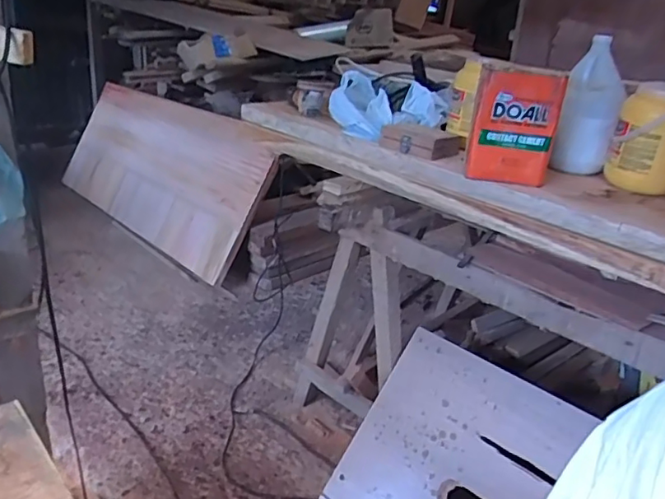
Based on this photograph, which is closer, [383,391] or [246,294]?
[383,391]

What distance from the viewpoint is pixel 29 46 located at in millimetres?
827

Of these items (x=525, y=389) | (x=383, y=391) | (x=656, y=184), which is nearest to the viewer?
(x=656, y=184)

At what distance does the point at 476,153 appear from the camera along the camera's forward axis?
1229 millimetres

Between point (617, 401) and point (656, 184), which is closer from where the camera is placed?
point (656, 184)

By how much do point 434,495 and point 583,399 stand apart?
0.84 meters

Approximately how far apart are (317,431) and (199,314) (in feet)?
2.94

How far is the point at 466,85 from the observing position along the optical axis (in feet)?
4.70

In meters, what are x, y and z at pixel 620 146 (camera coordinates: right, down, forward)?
(0.630, -0.224, 1.243)

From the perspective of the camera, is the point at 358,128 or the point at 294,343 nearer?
the point at 358,128

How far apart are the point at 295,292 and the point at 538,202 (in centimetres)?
165.4

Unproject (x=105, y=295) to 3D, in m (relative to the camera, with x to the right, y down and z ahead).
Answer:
(-1.057, 0.213, 2.584)

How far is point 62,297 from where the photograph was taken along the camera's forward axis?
255.6cm

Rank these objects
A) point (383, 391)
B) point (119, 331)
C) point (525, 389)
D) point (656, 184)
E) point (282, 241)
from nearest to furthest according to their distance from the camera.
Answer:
1. point (656, 184)
2. point (525, 389)
3. point (383, 391)
4. point (119, 331)
5. point (282, 241)

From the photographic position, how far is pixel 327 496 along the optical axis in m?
1.56

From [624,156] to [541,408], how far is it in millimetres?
633

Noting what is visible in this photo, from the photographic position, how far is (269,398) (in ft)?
6.45

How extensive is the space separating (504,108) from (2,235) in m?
0.99

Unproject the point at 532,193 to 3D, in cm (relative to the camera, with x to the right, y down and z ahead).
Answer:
(42.0, -11.7, 118.7)

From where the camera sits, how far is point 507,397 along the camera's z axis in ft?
4.82

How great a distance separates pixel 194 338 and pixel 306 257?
704 mm

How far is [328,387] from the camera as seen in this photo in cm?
181.3

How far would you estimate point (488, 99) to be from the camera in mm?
1160
